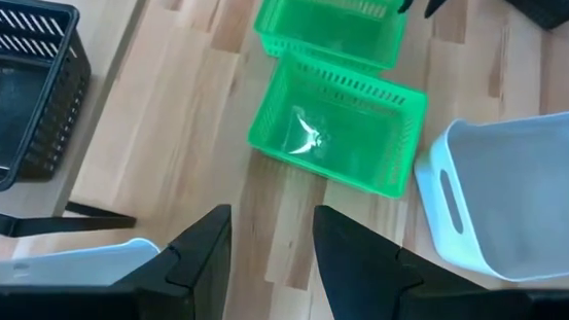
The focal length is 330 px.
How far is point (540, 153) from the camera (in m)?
0.365
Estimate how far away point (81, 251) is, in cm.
32.3
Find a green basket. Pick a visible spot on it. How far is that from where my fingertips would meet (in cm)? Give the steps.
Where the fingertips would meet: pixel (279, 221), depth ≈ 11.0 cm
Green basket: pixel (339, 122), depth ≈ 38.4 cm
Forward = object depth - fingertip depth = 38.4 - 11.0 = 27.4 cm
Right of the fingertips ≈ 9.4 cm
Down from the fingertips ≈ -6.6 cm
Distance = √(forward² + right² + down²) = √(27.4² + 9.4² + (-6.6)²) = 29.7 cm
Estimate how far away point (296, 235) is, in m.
0.356
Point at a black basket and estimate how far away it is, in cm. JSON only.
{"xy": [4, 67], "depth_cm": 24.8}
